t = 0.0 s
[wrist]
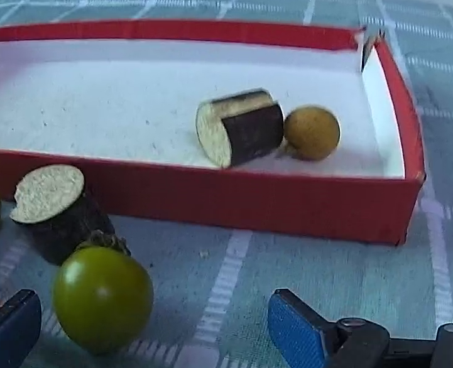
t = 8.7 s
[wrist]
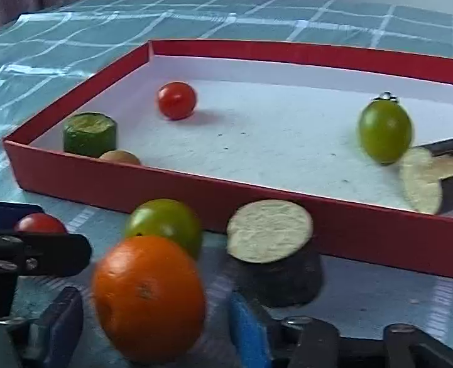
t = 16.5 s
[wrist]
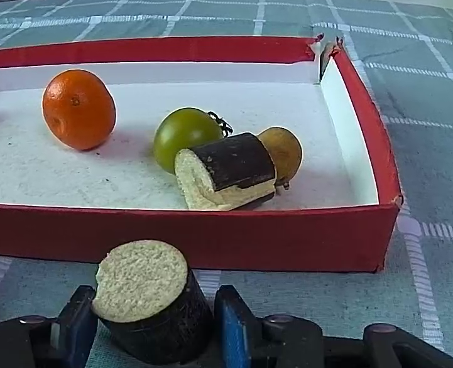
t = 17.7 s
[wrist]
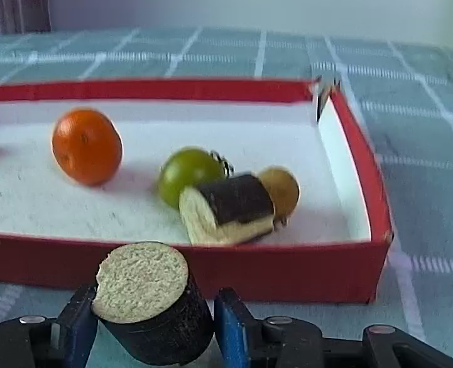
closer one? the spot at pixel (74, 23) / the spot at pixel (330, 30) the spot at pixel (330, 30)
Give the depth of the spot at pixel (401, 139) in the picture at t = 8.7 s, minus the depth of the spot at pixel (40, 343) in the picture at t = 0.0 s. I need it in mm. 98 mm
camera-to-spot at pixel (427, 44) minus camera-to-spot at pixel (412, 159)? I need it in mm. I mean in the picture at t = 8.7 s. 229 mm
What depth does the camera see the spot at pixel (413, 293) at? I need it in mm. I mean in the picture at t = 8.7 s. 182 mm
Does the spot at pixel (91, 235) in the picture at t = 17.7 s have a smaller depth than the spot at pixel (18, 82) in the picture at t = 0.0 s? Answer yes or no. yes
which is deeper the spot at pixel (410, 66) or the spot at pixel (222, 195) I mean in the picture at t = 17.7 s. the spot at pixel (410, 66)
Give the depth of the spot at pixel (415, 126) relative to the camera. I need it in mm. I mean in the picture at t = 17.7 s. 365 mm
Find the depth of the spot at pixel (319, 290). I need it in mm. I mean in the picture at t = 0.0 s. 177 mm
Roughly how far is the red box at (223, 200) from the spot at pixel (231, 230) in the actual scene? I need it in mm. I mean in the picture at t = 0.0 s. 18 mm
